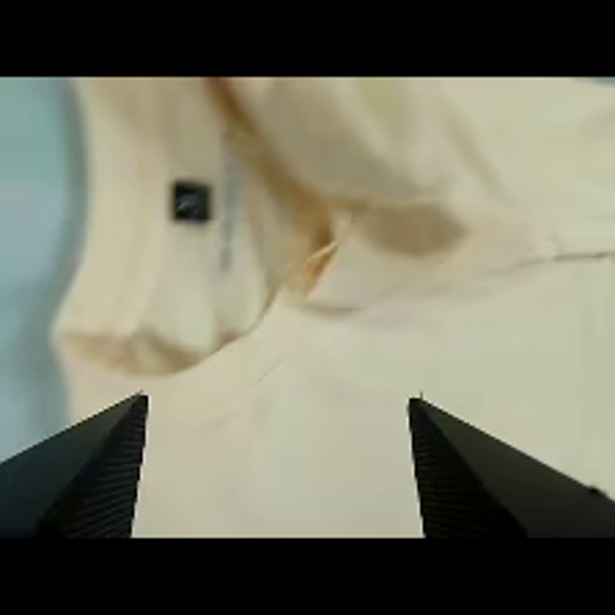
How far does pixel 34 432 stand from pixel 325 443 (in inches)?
5.68

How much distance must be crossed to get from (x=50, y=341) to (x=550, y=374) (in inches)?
12.36

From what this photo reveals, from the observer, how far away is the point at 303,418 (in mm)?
325

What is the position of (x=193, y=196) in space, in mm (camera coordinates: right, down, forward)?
(-38, -49, 268)

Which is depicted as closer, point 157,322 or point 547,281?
point 157,322

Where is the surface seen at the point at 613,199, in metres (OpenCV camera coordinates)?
(0.206, -0.075, 0.415)

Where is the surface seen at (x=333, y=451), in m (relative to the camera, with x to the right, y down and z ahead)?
(0.024, 0.069, 0.341)

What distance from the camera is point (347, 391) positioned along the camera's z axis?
13.22 inches

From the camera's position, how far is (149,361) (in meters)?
0.274

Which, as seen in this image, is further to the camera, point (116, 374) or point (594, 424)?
point (594, 424)

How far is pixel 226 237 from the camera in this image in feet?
0.918

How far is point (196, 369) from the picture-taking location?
0.941 feet

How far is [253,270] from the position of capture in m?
0.291

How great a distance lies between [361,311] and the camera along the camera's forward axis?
1.078ft

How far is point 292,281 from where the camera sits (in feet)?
0.996

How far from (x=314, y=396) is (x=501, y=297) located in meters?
0.134

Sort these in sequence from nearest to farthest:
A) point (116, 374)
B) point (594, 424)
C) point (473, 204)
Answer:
point (116, 374), point (473, 204), point (594, 424)

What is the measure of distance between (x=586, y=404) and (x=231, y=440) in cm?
27.7

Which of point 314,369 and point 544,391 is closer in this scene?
point 314,369

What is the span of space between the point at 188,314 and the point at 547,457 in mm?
292

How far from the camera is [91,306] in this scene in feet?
0.840

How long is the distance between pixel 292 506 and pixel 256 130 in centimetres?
18.4

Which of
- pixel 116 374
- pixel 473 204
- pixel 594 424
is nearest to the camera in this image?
pixel 116 374
